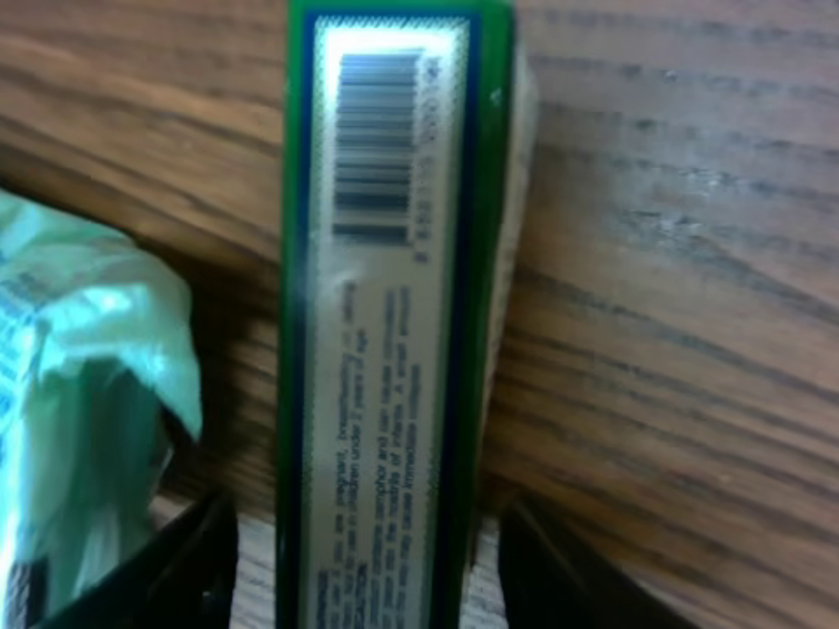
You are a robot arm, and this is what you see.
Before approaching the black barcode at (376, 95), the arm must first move 0.1 centimeters right and 6.7 centimeters up.
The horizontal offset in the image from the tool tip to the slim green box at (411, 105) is 0.6 centimeters right.
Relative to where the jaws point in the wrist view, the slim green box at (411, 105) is 6.6 centimeters up.
